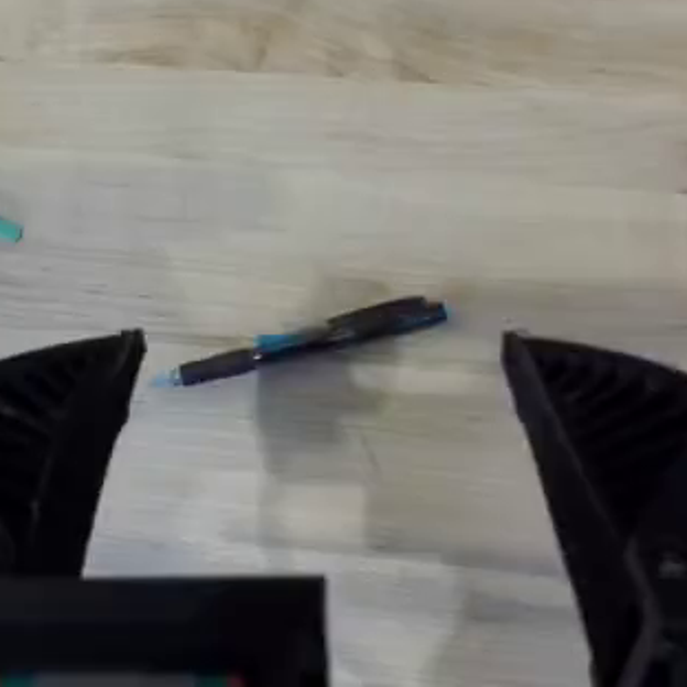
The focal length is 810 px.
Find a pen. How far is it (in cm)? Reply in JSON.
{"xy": [410, 313], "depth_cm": 37.1}
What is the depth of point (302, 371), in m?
0.386
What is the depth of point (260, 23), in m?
0.399
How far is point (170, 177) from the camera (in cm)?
39.8
